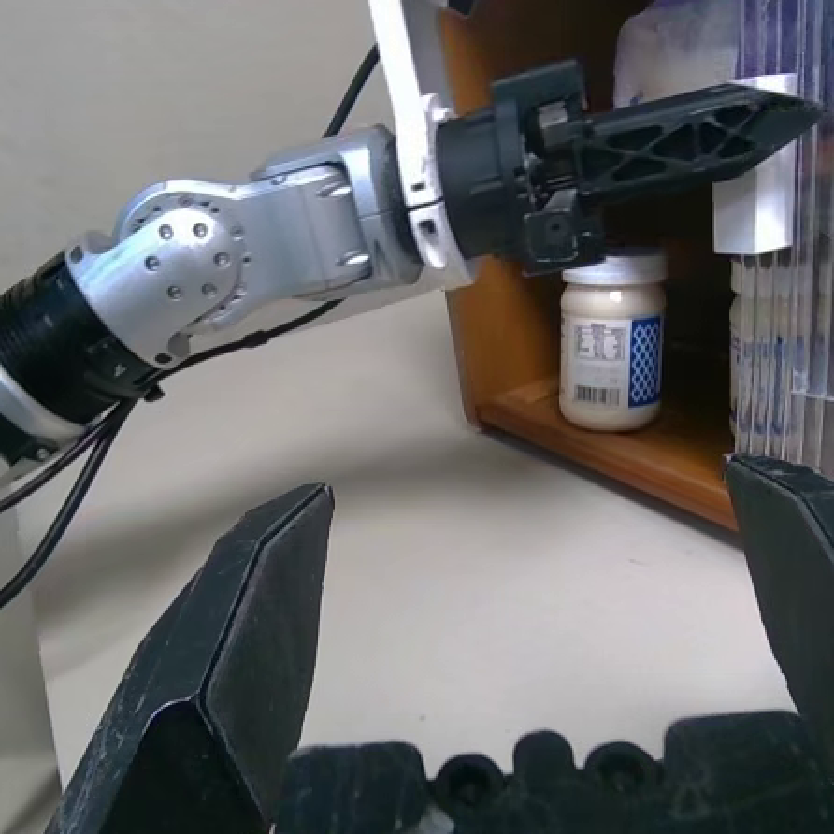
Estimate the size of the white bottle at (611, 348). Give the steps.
Actual size ~ 8.7 cm
Edges: (608, 431), (615, 257)
Apparent size = sqrt((615 - 608)**2 + (431 - 257)**2) = 174 px
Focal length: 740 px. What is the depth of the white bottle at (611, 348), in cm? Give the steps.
Distance from the camera = focal length * actual size / apparent size = 740 * 8.7 / 174 = 37.0 cm
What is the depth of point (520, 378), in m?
0.471
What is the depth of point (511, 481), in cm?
40.0
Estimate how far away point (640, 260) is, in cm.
35.4
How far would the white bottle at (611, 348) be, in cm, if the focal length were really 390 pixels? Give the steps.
Distance from the camera = focal length * actual size / apparent size = 390 * 8.7 / 174 = 19.5 cm
